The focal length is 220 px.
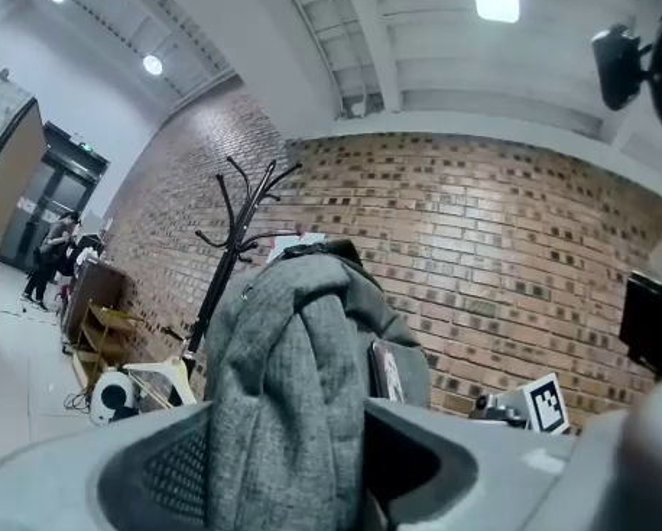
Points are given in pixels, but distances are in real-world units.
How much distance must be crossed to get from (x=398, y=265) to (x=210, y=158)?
2207 millimetres

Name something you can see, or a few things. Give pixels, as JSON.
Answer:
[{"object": "grey fabric", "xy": [285, 424]}]

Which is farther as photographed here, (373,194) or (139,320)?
(139,320)

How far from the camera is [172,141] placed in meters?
3.008

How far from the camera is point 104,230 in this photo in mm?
2802

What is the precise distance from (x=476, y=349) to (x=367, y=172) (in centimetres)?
101.3

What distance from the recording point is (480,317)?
2.529ft

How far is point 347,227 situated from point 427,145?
694 mm

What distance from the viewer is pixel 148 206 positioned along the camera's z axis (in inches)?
88.76

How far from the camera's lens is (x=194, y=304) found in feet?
4.123

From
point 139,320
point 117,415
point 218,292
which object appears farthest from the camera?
point 139,320

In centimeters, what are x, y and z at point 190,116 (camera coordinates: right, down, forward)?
(-248.2, -292.7, 327.0)

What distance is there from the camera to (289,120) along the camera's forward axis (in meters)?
1.475

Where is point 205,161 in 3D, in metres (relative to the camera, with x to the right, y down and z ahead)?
(-1.287, -1.168, 2.043)

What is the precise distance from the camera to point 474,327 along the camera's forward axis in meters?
0.763

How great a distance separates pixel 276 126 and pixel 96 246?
137.41 inches

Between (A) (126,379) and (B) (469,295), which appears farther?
(A) (126,379)

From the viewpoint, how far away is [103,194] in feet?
10.401
